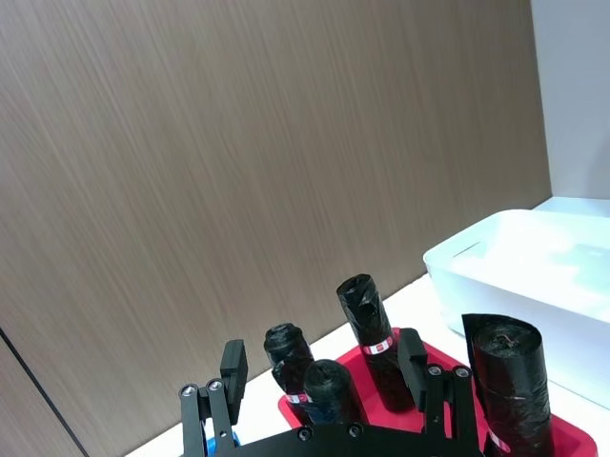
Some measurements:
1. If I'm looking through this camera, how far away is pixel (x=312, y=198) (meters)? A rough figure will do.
Roughly 0.58 meters.
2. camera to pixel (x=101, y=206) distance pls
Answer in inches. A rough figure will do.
Roughly 18 inches.
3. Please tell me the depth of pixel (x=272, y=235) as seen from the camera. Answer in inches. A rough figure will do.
Roughly 22 inches.
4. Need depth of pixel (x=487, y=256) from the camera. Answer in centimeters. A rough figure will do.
Roughly 58 centimeters.
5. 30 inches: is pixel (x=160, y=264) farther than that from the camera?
No.
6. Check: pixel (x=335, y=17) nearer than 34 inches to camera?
Yes.
